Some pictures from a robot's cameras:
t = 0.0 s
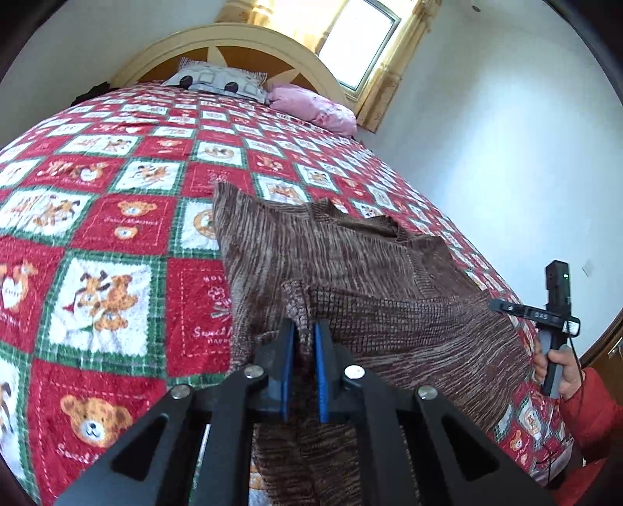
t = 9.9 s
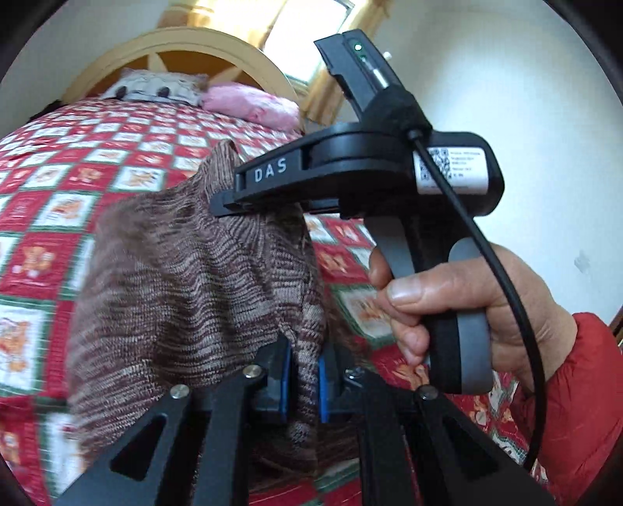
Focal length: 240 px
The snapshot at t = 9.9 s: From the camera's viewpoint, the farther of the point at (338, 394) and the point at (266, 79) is the point at (266, 79).
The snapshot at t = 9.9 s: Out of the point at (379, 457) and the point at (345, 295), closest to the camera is the point at (379, 457).
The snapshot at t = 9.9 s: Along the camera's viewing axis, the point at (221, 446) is 4.3 centimetres out.
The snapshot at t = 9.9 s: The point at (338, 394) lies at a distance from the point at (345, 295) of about 21.2 centimetres.
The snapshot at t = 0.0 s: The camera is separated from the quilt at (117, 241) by 15.0 centimetres.
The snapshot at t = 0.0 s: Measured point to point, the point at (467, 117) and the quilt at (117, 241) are 228.1 centimetres apart.
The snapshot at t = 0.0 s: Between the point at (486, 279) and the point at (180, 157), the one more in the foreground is the point at (180, 157).
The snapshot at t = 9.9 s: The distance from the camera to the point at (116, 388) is 6.4 centimetres.
